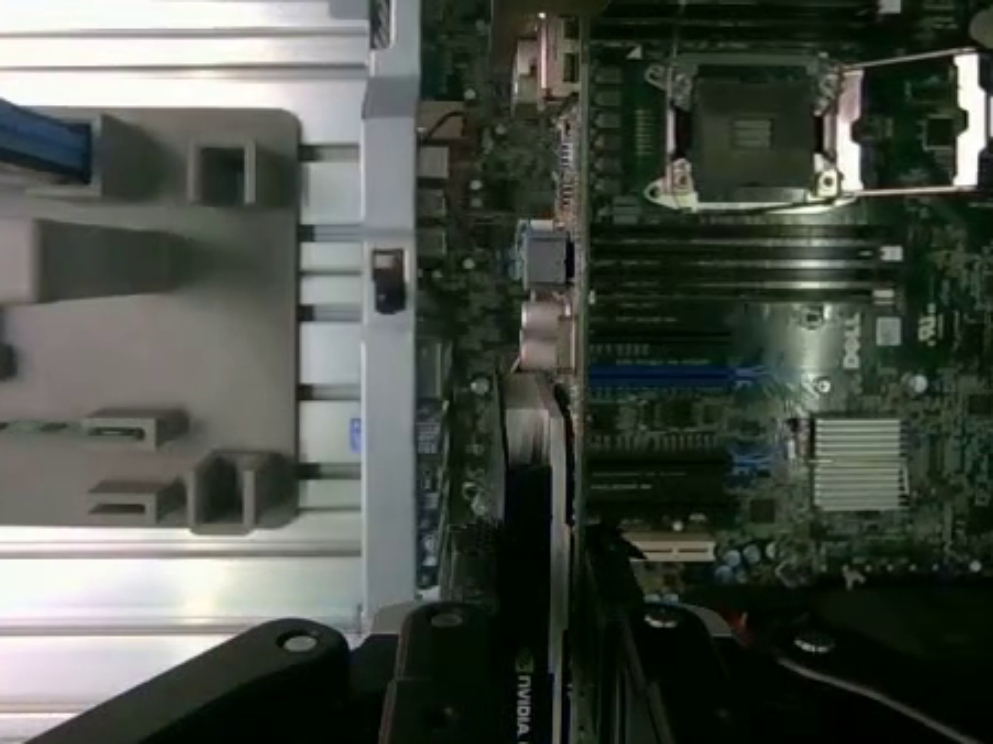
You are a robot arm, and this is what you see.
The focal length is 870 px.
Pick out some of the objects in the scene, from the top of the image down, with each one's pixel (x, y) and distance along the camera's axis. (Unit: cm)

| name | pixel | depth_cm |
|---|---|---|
| blue and black component | [630, 375] | 41.5 |
| silver heat sink | [859, 465] | 41.4 |

